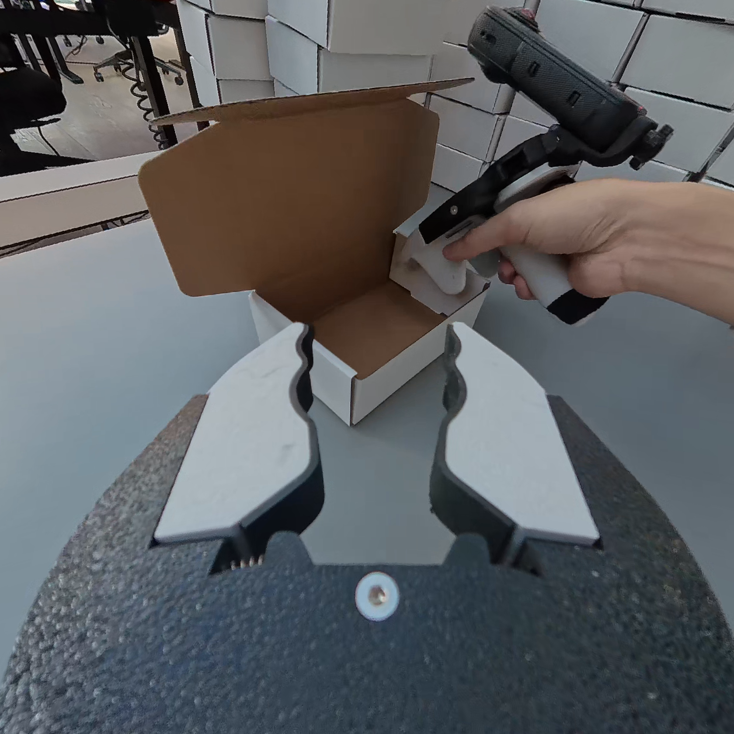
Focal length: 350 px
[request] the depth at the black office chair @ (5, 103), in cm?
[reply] Around 132.7 cm
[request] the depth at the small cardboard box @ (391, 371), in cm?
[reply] Around 23.2 cm
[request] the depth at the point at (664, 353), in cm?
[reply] Around 32.6 cm
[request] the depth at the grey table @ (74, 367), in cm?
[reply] Around 25.8 cm
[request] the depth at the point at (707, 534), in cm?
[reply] Around 21.6 cm
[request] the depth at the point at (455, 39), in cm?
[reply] Around 41.0 cm
